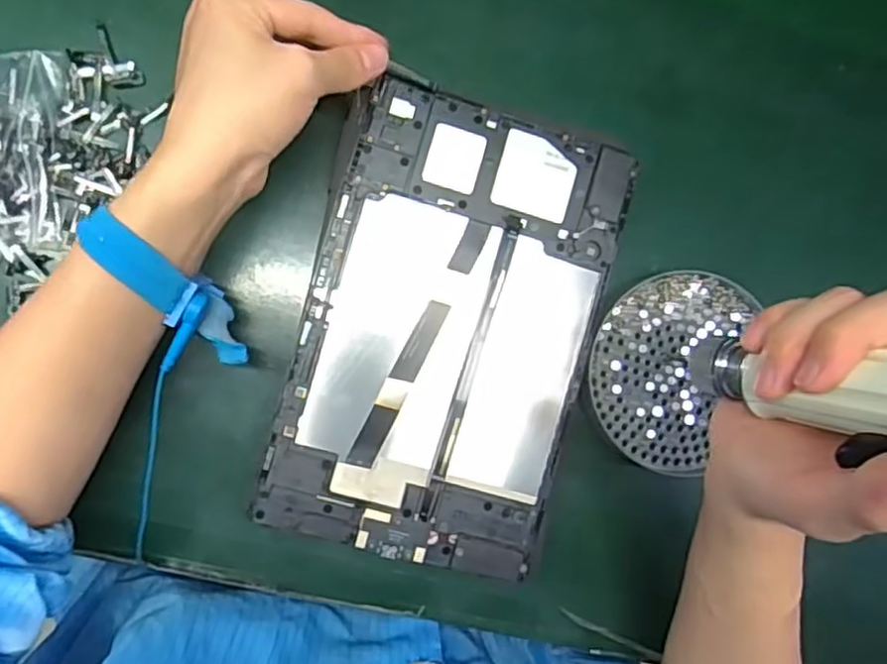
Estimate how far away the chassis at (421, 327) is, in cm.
37.0
